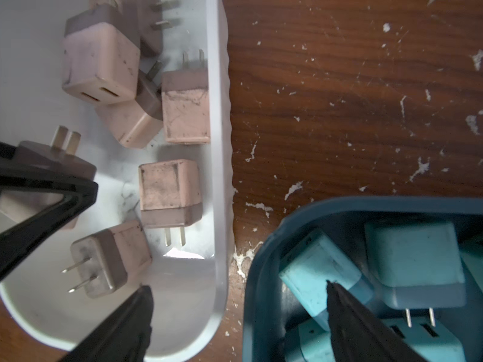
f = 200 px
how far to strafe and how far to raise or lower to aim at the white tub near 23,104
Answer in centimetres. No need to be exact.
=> 15 cm left, then 7 cm up.
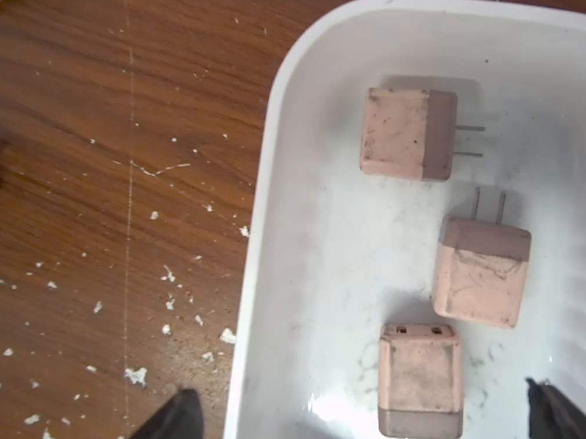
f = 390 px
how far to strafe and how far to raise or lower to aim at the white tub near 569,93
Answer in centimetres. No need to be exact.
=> 11 cm right, then 4 cm up.
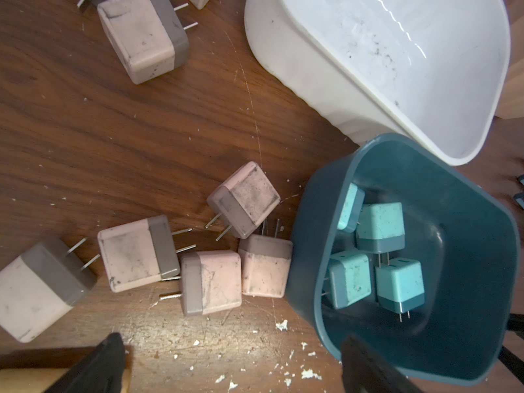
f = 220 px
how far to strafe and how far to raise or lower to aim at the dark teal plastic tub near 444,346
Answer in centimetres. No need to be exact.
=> 24 cm right, then 15 cm down.
